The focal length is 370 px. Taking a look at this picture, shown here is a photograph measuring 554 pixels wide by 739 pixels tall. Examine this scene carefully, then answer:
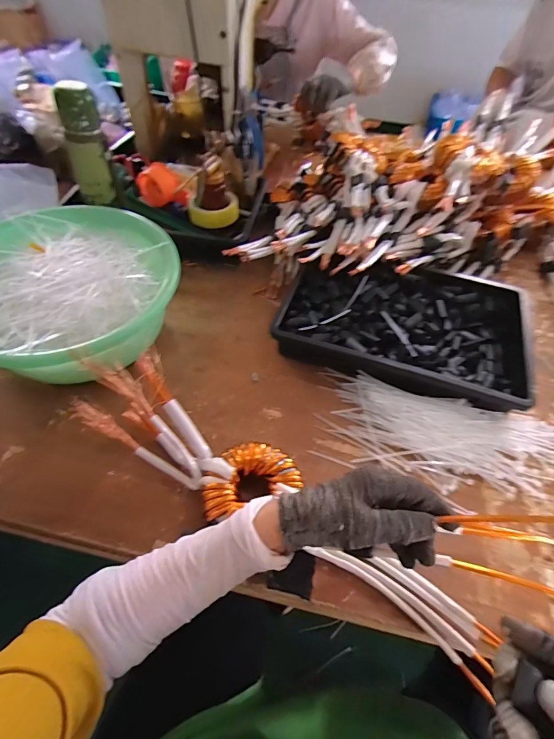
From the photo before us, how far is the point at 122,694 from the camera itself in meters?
0.679

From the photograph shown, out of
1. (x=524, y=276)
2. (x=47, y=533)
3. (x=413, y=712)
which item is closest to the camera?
(x=47, y=533)

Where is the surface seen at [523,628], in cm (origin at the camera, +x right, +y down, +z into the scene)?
(18.4, 19.3, 27.8)

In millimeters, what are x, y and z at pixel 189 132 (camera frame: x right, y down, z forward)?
(-220, -596, 941)

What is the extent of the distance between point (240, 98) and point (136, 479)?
2.456 ft

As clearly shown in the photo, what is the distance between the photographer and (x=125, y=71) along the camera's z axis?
77.6 centimetres

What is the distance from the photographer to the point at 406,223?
2.239 feet

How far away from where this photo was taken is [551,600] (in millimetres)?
412

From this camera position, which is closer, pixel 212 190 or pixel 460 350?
pixel 460 350

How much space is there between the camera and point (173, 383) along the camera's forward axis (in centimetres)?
53.6

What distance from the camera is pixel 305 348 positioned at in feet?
1.825

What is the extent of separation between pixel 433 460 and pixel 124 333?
0.427 metres

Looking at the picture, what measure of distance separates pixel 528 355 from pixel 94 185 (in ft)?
2.463

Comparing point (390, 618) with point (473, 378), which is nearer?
point (390, 618)

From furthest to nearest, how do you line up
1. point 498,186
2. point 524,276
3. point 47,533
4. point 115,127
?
point 115,127
point 524,276
point 498,186
point 47,533

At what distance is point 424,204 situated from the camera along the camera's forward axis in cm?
67.3

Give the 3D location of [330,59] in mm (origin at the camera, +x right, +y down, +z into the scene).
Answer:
(161, -941, 1134)

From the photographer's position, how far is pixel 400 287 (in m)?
0.644

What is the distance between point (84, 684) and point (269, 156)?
1079mm

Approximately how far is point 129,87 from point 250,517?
91.3cm

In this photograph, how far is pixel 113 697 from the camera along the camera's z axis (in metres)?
0.669

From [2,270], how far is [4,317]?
0.499ft

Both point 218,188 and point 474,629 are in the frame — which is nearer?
point 474,629
